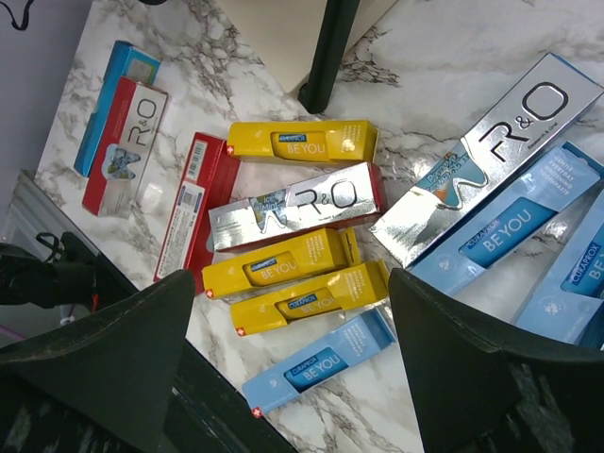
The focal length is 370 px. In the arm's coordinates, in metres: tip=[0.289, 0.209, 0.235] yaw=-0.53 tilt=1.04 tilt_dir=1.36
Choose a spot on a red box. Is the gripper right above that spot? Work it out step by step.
Red box: at (210, 170)
Where the gripper would land: (410, 267)
Offset right in the image ~ -0.203 m
Offset up in the image ~ 0.109 m
Image right, in the arm's axes = (cos(yaw), sin(yaw)) = (cos(-0.53), sin(-0.53)) = (0.863, -0.506)
Image up, in the arm's axes = (-sin(yaw), cos(yaw)) = (0.506, 0.863)
Move = offset right * image right + offset up * image up = -0.203 * (0.863, -0.506) + 0.109 * (0.506, 0.863) = (-0.120, 0.197) m
Goal = tip + move = (0.289, 0.209) + (-0.120, 0.197) = (0.169, 0.406) m
Distance to move = sqrt((-0.120)**2 + 0.197**2) = 0.231 m
Lined up (within 0.02 m)? 0.231 >= 0.02, so no
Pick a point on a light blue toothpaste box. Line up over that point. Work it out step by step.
Light blue toothpaste box: at (562, 175)
Where the gripper would land: (410, 267)
Offset right in the image ~ 0.119 m
Offset up in the image ~ 0.066 m
Image right, in the arm's axes = (cos(yaw), sin(yaw)) = (cos(-0.53), sin(-0.53)) = (0.863, -0.506)
Image up, in the arm's axes = (-sin(yaw), cos(yaw)) = (0.506, 0.863)
Move = offset right * image right + offset up * image up = 0.119 * (0.863, -0.506) + 0.066 * (0.506, 0.863) = (0.136, -0.003) m
Goal = tip + move = (0.289, 0.209) + (0.136, -0.003) = (0.425, 0.206) m
Distance to move = sqrt(0.136**2 + (-0.003)**2) = 0.136 m
Lined up before moving (within 0.02 m)? 0.136 >= 0.02, so no
